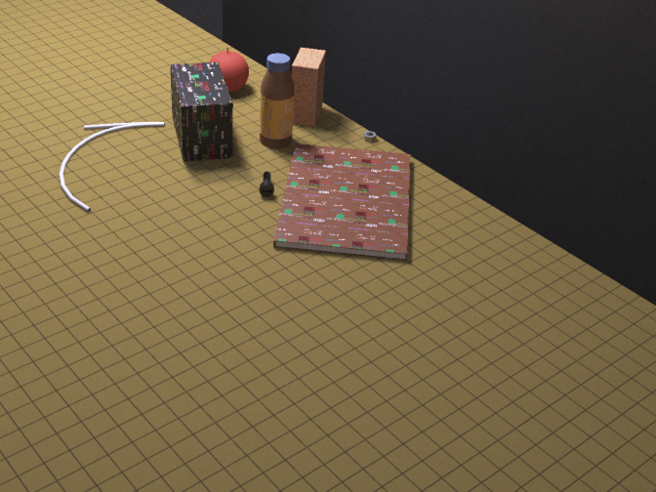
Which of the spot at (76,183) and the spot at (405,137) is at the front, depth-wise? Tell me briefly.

It's the spot at (76,183).

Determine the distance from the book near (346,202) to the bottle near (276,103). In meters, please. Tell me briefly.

That's roughly 0.18 m.

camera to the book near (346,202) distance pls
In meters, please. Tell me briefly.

About 1.18 m from the camera.

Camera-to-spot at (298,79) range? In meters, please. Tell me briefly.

I'd estimate 1.31 m.

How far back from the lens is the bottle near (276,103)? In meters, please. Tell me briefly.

Depth: 1.26 m.

